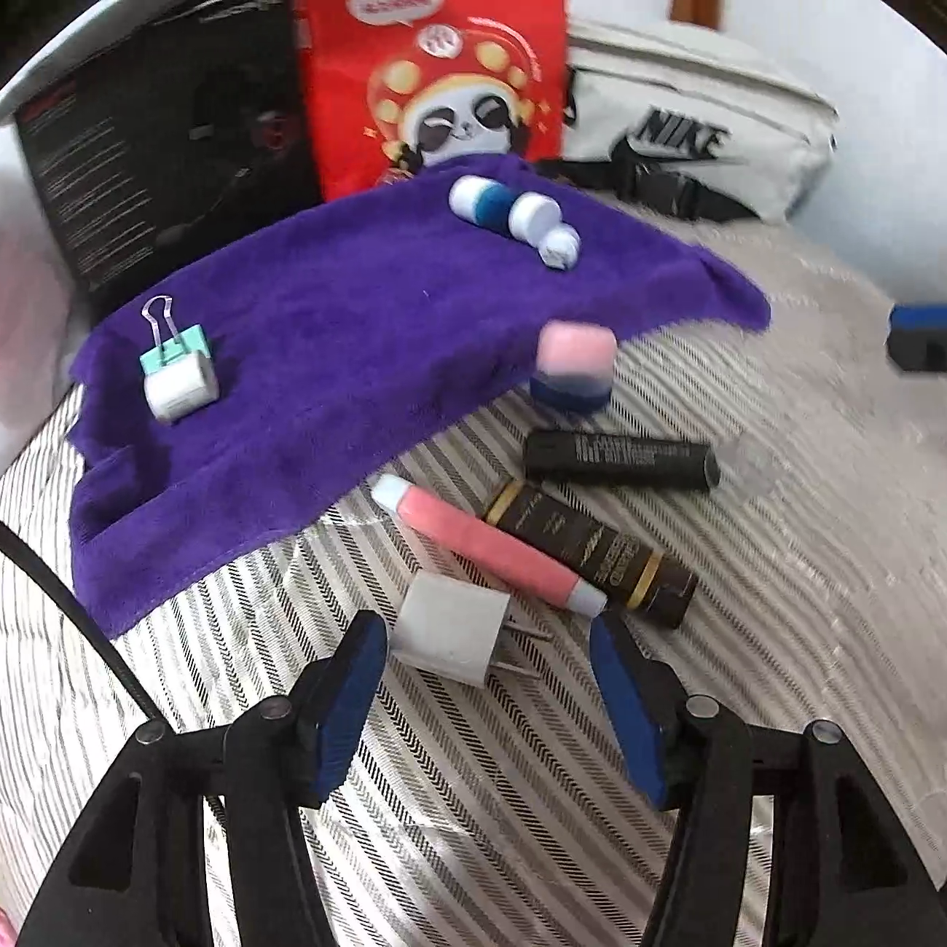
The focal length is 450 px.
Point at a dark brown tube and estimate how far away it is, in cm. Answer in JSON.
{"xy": [639, 577], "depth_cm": 14.2}
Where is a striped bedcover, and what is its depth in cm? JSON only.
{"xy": [485, 816], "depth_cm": 11.2}
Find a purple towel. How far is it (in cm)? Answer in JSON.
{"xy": [368, 320], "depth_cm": 22.0}
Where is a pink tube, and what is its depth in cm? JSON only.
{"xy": [465, 534], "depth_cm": 14.6}
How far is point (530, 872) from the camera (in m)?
0.101
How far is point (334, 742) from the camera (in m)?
0.073
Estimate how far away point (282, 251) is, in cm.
24.8
